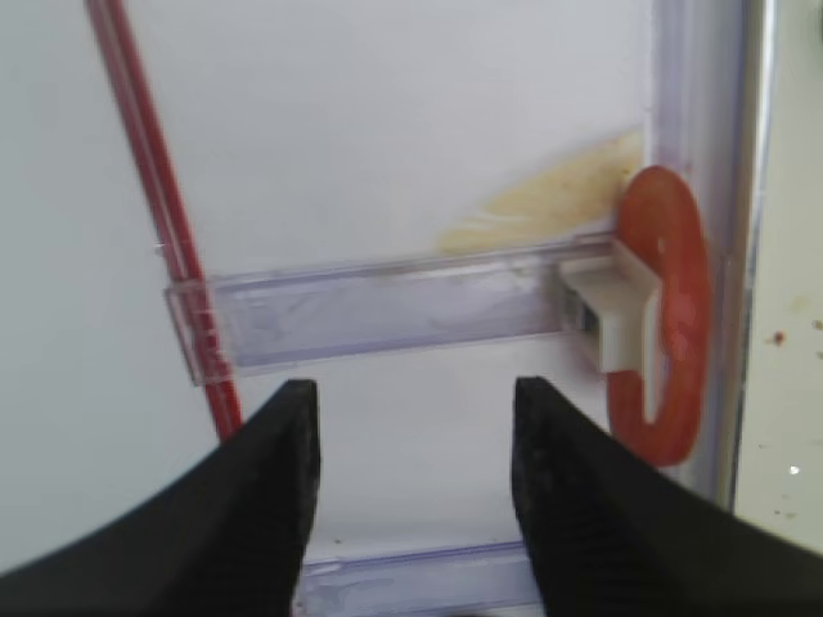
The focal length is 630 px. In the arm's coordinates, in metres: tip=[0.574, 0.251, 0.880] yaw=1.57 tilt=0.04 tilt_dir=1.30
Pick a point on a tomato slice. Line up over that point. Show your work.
Tomato slice: pixel (659, 217)
Going straight down, the gripper lands at: (400, 246)
Gap right in the image ≈ 0.073 m
Gap up in the image ≈ 0.019 m
Image right, in the arm's axes = (cos(yaw), sin(yaw)) = (cos(1.57), sin(1.57)) = (0.001, 1.000)
Image up, in the arm's axes = (-sin(yaw), cos(yaw)) = (-1.000, 0.001)
Move = gap right × image right + gap up × image up = 0.073 × (0.001, 1.000) + 0.019 × (-1.000, 0.001) = (-0.019, 0.073) m
Target = tip + move = (0.574, 0.251) + (-0.019, 0.073) = (0.555, 0.324) m
Distance to move = √((-0.019)² + 0.073²) = 0.075 m
Already lined up (within 0.02 m)? 0.075 ≥ 0.02, so no
